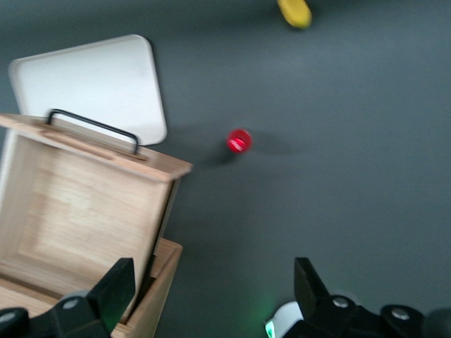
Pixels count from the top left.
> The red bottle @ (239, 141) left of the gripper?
No.
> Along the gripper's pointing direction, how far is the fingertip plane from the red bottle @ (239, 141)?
44.3 cm.
